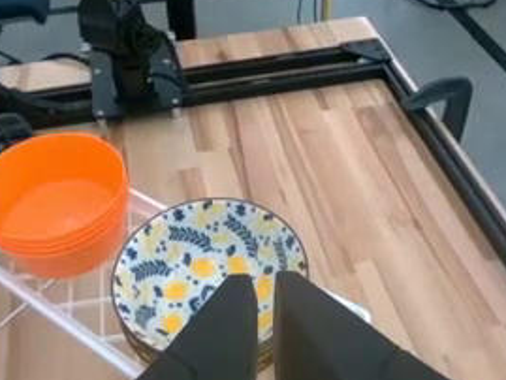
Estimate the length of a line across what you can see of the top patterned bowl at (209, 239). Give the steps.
Real size ≈ 12.6 cm
Edge pixels: (113, 280), (308, 266)
Size in the image = sqrt((308 - 113)^2 + (280 - 266)^2) = 196 px
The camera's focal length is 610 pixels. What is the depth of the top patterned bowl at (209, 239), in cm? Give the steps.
Distance from the camera = focal length * real size / size in the image = 610 * 12.6 / 196 = 39.2 cm
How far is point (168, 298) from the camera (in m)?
0.419
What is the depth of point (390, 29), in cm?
266.9
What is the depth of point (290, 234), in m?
0.406
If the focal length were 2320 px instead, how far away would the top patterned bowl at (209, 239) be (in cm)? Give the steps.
Distance from the camera = focal length * real size / size in the image = 2320 * 12.6 / 196 = 149.1 cm
